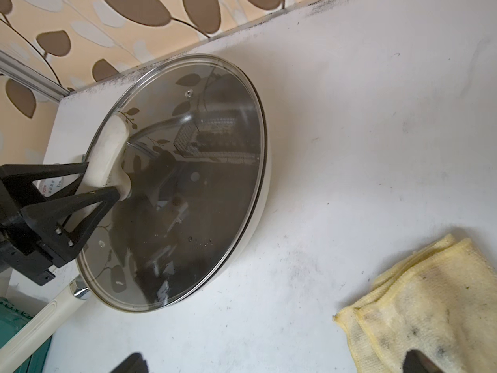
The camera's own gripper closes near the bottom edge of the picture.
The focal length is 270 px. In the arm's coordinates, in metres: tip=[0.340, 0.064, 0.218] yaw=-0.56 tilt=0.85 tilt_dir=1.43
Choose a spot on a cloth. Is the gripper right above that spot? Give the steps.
Cloth: pixel (471, 338)
Spot straight below the gripper: (353, 328)
Offset right in the image ~ 0.096 m
Offset up in the image ~ -0.003 m
Image right, in the arm's axes = (cos(yaw), sin(yaw)) = (cos(-0.56), sin(-0.56)) = (0.847, -0.531)
Image up, in the arm's axes = (-sin(yaw), cos(yaw)) = (0.531, 0.847)
Move = offset right * image right + offset up * image up = 0.096 * (0.847, -0.531) + (-0.003) * (0.531, 0.847) = (0.080, -0.054) m
Target = tip + move = (0.340, 0.064) + (0.080, -0.054) = (0.420, 0.010) m
Distance to move = sqrt(0.080**2 + (-0.054)**2) = 0.097 m
Lined up (within 0.02 m)? 0.097 >= 0.02, so no
